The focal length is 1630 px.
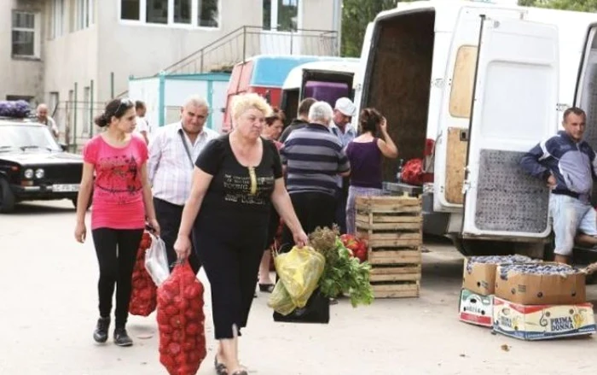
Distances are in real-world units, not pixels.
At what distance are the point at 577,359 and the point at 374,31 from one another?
7.39m

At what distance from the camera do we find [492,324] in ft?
44.0

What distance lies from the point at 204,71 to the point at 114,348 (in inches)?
1505

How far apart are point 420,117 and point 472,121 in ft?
16.3

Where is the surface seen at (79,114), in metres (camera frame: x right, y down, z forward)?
(-7.22, -2.42, 53.77)

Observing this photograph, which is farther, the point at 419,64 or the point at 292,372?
the point at 419,64

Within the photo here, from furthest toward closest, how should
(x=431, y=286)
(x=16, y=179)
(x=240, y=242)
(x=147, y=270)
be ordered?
(x=16, y=179)
(x=431, y=286)
(x=147, y=270)
(x=240, y=242)

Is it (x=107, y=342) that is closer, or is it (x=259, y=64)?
(x=107, y=342)

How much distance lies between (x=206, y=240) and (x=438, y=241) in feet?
43.3

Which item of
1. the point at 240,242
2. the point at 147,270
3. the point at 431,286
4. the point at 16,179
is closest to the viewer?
the point at 240,242

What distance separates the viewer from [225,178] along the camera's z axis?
33.0ft

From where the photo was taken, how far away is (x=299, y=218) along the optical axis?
1498cm

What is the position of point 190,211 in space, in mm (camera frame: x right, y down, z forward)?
(-668, 148, 10085)

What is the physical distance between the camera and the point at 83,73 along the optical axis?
171 ft

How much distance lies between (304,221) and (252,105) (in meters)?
4.84

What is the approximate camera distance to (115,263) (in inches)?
465

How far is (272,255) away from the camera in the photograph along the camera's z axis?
16265 mm

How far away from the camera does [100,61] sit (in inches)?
1923

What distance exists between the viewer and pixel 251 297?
10.5m

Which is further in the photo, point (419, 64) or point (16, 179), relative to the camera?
point (16, 179)

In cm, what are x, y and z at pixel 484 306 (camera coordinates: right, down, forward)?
(155, 99, 1357)

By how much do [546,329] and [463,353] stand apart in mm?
1018

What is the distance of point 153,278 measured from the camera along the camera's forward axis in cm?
1175
